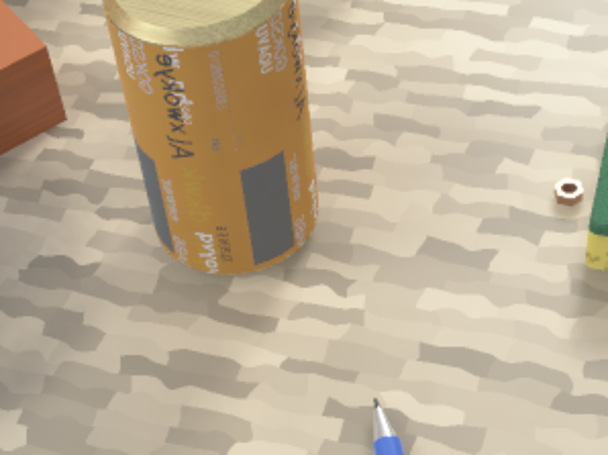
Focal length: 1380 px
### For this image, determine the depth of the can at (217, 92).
46.2 cm.

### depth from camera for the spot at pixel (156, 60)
45.4 cm.

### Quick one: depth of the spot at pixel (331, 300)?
52.2 cm.

